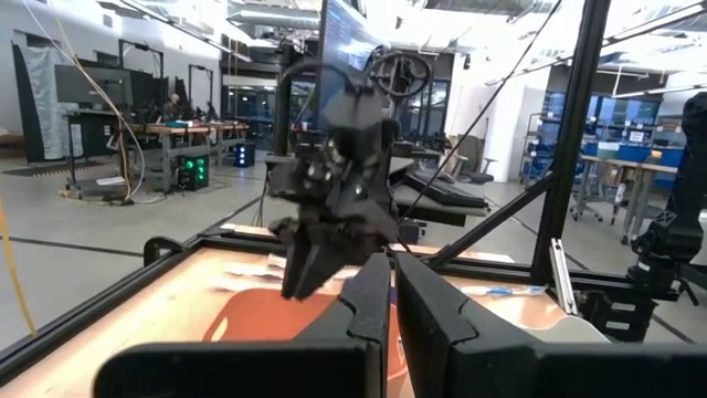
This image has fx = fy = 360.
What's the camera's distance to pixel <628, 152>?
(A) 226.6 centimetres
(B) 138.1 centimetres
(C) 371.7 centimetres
C
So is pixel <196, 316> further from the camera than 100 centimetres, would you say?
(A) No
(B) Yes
A
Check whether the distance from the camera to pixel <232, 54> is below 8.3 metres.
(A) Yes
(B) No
A
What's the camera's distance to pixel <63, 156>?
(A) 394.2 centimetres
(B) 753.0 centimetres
A
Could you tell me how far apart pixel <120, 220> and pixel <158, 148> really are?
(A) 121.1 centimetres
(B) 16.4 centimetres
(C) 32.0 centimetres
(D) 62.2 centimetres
A
